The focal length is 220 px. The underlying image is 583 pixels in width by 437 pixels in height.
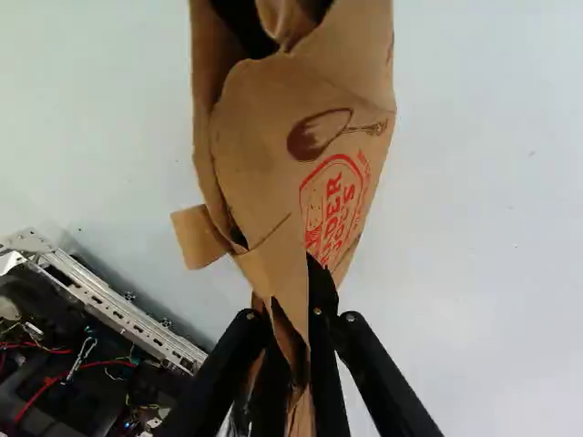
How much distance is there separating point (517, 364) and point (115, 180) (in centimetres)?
109.4

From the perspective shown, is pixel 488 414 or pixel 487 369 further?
pixel 488 414

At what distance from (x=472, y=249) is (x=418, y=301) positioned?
6.43 inches

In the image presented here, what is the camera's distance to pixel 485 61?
336 millimetres

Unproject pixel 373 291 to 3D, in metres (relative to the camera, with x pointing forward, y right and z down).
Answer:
(0.506, 0.175, 0.150)

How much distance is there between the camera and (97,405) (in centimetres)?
40.7

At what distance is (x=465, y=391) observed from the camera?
62.7cm

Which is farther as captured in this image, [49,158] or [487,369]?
[487,369]

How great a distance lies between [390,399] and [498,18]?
1.725 ft

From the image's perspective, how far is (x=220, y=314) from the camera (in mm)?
547

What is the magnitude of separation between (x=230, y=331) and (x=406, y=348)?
2.012 ft

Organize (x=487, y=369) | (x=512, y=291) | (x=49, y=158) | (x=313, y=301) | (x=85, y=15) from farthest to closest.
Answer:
(x=487, y=369), (x=512, y=291), (x=49, y=158), (x=85, y=15), (x=313, y=301)

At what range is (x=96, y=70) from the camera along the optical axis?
35.8 cm

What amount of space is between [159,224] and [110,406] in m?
0.38

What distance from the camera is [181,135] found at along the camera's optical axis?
39.4 centimetres

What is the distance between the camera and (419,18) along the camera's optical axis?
0.32 metres

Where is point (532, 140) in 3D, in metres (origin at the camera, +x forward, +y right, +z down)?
(0.375, 0.418, -0.155)

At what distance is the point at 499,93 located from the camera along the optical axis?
351mm

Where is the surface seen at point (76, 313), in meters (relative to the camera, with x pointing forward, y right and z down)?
(0.426, -0.442, 0.173)

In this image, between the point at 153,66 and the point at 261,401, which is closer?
the point at 261,401

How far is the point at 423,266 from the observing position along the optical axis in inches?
18.77

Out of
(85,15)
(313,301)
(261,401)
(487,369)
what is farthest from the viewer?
(487,369)

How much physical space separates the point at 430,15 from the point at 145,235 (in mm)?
649
